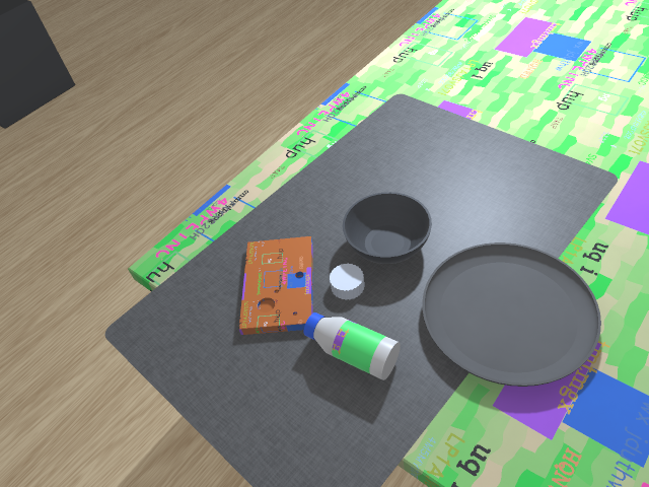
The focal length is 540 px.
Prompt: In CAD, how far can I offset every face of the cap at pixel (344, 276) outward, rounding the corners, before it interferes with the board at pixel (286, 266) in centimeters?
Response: 2.4

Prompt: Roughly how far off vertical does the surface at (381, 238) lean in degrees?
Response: 90

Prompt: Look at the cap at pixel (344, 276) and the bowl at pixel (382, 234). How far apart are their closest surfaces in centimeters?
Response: 1.3

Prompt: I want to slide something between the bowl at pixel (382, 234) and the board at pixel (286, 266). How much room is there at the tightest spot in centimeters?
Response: 5.2

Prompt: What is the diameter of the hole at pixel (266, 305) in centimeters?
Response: 2.3

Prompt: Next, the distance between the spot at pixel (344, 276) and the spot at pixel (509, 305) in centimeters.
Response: 20.4

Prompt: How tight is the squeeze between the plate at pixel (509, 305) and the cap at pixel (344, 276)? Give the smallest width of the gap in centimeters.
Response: 7.7

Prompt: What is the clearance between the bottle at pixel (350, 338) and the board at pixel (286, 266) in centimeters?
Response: 0.4

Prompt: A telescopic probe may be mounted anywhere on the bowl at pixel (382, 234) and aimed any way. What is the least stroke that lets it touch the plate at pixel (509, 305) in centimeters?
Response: 3.1

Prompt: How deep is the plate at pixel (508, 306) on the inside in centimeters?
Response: 1.4

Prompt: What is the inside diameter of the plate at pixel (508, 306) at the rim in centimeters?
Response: 19.3

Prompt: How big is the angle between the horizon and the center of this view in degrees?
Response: 48

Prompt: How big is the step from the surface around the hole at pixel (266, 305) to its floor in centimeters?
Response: 0.6

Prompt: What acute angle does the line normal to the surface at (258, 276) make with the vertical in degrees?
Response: 0

